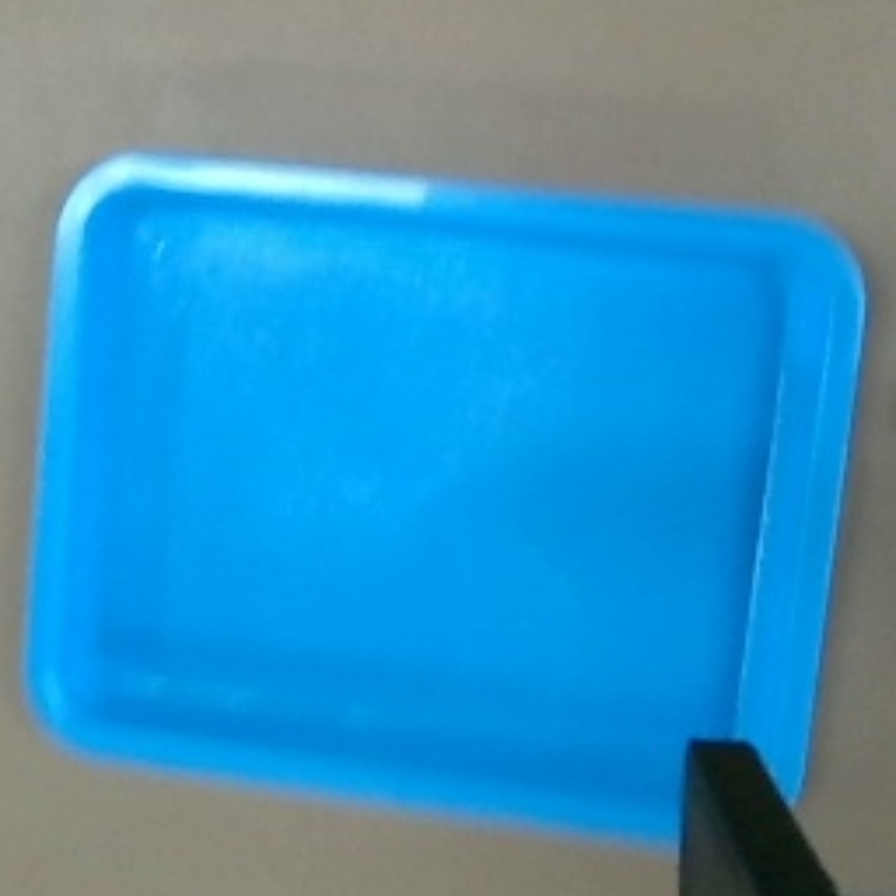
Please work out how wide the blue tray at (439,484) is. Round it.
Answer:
about 13 inches
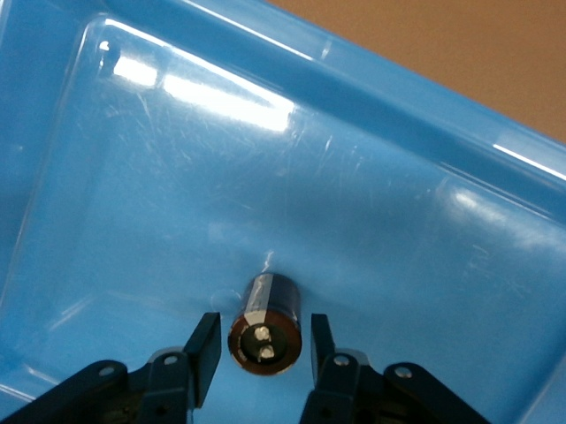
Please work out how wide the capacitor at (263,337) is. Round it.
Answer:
about 1 inch
